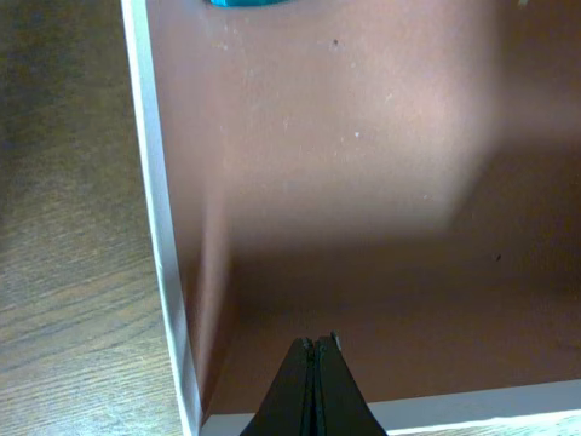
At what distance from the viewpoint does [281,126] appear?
18.5cm

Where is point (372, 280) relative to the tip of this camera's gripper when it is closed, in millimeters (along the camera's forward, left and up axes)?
(96, -34, 3)

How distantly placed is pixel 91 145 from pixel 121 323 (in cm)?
8.7

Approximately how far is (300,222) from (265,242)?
0.77 inches

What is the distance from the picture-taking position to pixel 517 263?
0.187m

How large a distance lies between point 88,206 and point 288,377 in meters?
0.156

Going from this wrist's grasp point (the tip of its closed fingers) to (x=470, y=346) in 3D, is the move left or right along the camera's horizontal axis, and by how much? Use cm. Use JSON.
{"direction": "right", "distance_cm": 6.6}

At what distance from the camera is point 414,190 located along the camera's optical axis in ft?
0.610

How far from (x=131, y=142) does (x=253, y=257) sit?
79 millimetres

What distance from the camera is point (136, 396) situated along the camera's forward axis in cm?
20.2

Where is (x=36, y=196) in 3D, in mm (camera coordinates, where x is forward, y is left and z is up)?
(193, 119, 10)

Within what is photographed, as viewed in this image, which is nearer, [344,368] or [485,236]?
[344,368]

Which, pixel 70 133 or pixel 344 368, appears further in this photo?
pixel 70 133

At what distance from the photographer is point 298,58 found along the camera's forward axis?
182mm

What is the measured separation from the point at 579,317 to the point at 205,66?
0.199 meters

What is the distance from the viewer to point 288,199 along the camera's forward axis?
0.616ft

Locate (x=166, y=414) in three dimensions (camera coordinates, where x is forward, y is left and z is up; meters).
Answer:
(0.202, 0.062, -0.100)

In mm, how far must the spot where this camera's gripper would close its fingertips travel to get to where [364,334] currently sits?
79

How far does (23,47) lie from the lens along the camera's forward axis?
0.186 m

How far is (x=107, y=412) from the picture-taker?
20.3 centimetres

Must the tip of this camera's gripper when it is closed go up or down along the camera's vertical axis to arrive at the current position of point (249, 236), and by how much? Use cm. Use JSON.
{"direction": "up", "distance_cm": 2.5}

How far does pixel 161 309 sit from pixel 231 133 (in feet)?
0.301

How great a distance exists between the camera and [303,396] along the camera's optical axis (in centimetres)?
6.6

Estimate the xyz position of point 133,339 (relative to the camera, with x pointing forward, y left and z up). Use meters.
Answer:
(0.199, 0.077, -0.060)

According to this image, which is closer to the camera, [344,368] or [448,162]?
[344,368]
